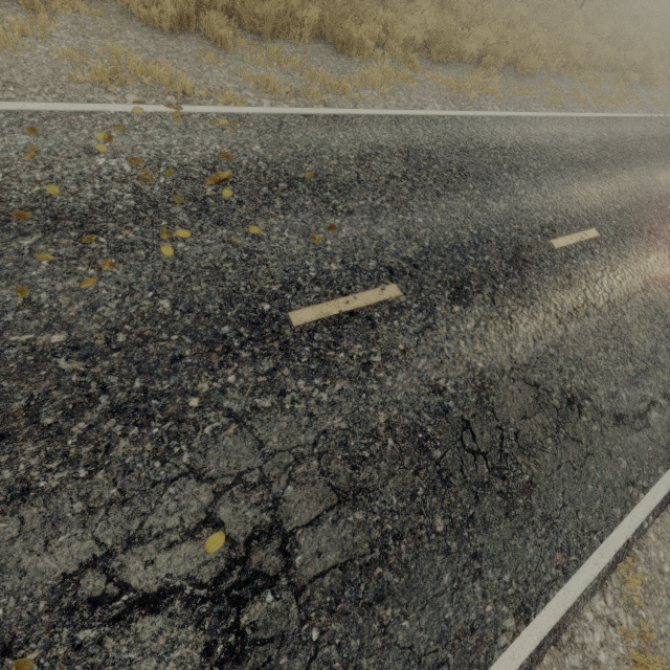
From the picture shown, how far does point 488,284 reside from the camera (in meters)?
4.84

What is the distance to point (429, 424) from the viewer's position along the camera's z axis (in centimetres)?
358

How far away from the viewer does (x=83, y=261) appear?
322cm

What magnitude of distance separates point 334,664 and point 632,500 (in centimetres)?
396

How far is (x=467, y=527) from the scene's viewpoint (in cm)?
327

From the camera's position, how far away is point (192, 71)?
539cm

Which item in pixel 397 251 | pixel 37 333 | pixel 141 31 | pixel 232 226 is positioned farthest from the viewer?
pixel 141 31

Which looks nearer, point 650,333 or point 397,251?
point 397,251

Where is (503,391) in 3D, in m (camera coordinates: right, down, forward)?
(2.05, 0.68, 4.09)

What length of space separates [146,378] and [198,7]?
722 centimetres

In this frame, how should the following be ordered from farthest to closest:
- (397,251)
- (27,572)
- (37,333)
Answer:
(397,251) > (37,333) > (27,572)

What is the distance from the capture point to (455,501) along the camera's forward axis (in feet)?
10.9

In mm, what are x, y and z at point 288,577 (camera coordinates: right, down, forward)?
(-367, 1910, 2641)

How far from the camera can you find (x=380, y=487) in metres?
3.15

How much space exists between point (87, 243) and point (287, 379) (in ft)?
7.85

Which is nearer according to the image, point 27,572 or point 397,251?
point 27,572

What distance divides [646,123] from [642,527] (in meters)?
13.0

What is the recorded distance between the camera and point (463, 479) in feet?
11.3

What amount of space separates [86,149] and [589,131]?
37.3 ft

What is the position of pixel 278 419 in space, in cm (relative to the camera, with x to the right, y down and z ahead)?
(-52, 78, 312)

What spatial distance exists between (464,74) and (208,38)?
20.1 feet

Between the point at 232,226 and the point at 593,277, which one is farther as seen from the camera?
the point at 593,277

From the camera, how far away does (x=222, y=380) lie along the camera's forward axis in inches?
122
